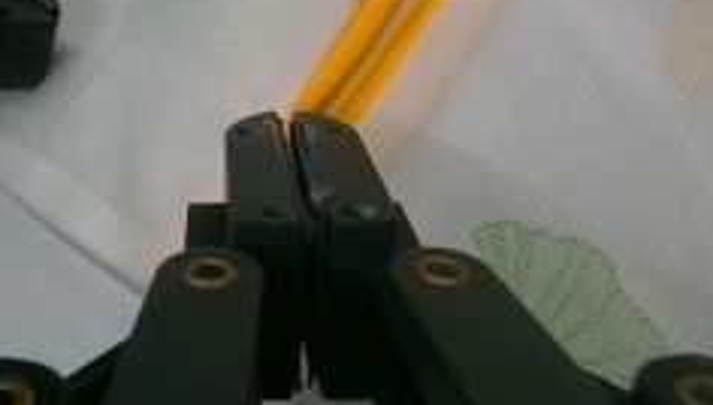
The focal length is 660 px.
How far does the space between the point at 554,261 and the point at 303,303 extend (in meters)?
0.048

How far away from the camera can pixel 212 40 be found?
0.143 metres

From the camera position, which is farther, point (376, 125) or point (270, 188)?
point (376, 125)

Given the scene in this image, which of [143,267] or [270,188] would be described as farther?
[143,267]

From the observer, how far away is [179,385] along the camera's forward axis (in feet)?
0.178

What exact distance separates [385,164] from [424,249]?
0.047 metres

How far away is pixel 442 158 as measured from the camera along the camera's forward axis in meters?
0.121

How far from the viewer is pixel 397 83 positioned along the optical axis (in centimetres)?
12.8

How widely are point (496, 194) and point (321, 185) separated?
1.74 inches

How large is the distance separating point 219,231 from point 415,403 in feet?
0.106

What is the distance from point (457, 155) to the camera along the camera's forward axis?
0.395ft

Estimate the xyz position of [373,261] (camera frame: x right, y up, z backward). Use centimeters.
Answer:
(0.2, -0.7, -7.7)

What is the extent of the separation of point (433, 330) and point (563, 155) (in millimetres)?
62

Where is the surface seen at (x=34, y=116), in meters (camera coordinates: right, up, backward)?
(-0.077, 0.020, -0.147)

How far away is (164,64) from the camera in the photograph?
0.471 ft

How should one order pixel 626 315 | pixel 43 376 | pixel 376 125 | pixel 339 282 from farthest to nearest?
pixel 376 125
pixel 626 315
pixel 339 282
pixel 43 376

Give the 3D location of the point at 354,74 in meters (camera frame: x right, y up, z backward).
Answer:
(0.000, 0.026, -0.131)

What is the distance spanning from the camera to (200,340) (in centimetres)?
6.0

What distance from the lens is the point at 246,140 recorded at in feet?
0.307

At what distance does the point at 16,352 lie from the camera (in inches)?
4.94

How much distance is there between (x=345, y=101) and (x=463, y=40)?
2.5 centimetres

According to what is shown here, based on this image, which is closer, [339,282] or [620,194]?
[339,282]

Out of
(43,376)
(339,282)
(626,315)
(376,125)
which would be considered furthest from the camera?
(376,125)
